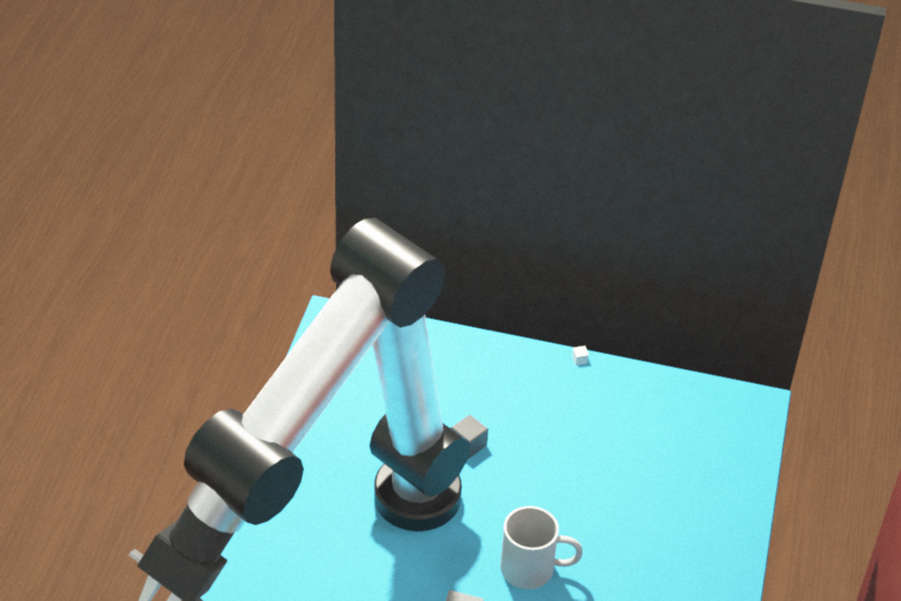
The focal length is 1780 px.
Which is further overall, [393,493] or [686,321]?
[686,321]

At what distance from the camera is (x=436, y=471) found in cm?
242.8

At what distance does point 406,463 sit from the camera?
2425 millimetres

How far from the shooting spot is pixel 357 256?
83.91 inches

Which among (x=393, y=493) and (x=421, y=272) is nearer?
(x=421, y=272)

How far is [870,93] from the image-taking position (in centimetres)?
468.8

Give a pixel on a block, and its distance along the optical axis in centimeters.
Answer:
(580, 355), 273.6 centimeters

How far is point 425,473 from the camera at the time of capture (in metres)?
2.41

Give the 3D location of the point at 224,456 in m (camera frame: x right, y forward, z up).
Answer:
(-0.258, 2.038, -0.179)

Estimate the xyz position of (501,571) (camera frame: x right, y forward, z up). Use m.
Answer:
(0.070, 2.455, -0.373)

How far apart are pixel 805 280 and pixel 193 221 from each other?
185.6cm

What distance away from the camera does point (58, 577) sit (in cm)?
347.4

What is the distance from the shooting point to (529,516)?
2441mm

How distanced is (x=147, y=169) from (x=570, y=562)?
7.289 ft

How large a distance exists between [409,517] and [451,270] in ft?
1.95

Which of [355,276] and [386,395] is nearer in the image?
[355,276]

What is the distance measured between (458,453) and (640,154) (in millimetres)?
568

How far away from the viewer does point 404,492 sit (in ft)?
8.16
